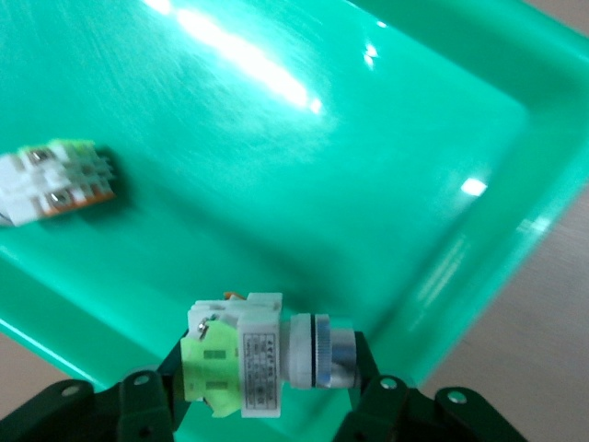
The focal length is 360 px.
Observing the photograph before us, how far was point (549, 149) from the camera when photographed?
0.143 m

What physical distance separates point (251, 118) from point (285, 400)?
15.5cm

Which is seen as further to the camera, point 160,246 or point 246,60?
point 160,246

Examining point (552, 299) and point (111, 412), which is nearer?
point (111, 412)

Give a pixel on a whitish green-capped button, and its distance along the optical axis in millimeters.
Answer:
(248, 354), 122 millimeters

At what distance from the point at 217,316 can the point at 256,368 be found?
0.023 metres

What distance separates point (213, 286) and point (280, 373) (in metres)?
0.081

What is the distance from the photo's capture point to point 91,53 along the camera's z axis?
176 millimetres

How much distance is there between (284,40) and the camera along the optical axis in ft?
0.530

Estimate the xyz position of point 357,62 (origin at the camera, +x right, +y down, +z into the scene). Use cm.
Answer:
(2.7, -7.3, 15.9)

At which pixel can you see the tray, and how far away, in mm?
[367, 185], 170 mm

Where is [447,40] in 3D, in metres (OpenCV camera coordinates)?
(0.062, -0.075, 0.145)

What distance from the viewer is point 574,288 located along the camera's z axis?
0.548ft

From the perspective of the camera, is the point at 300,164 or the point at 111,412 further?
the point at 300,164

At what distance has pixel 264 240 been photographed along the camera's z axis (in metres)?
0.184

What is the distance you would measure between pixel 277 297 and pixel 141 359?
4.41 inches

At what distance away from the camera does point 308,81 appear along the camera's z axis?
164 mm

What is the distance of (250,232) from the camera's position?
0.604 feet

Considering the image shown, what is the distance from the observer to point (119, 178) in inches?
7.44
